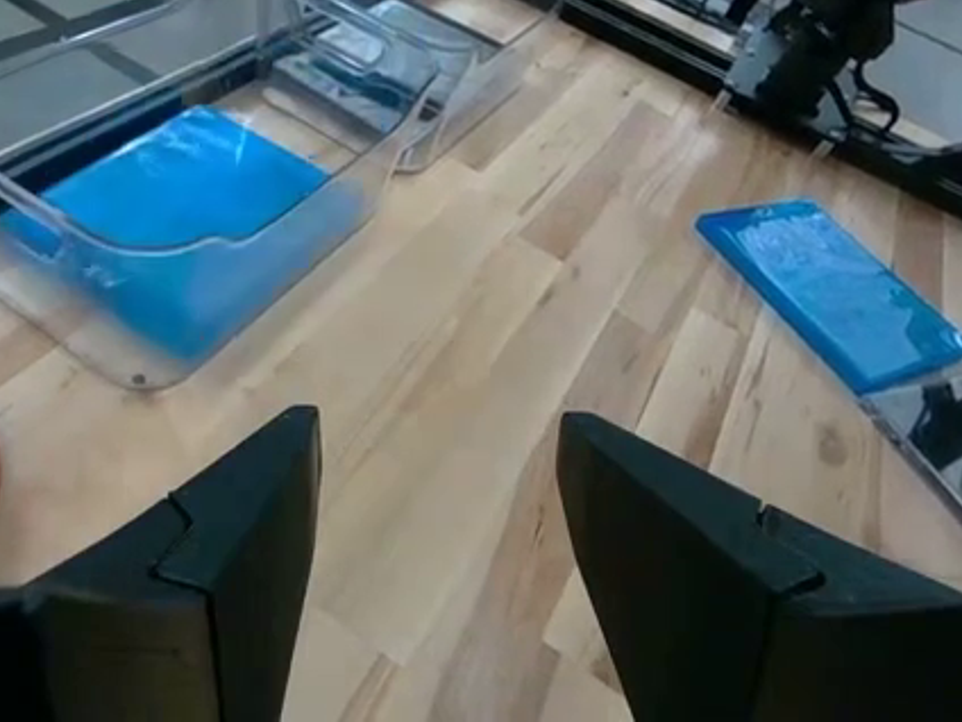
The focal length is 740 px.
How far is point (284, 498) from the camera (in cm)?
7.9
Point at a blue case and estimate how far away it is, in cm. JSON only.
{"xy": [883, 337], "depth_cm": 52.4}
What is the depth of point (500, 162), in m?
0.579
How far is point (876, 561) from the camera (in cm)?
6.5
